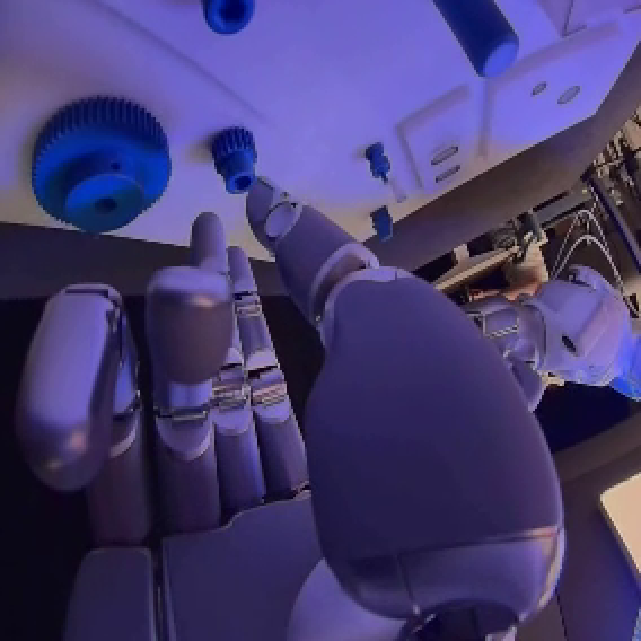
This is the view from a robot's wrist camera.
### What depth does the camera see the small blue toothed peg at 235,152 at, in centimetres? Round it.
Looks like 13 cm.

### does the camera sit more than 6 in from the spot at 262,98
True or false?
False

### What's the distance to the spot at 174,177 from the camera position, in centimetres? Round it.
Close to 14 cm.

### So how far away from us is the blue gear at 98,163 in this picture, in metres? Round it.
I'd estimate 0.09 m.

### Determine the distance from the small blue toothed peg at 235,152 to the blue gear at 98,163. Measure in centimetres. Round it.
Roughly 6 cm in a straight line.

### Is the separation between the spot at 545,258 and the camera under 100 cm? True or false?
False

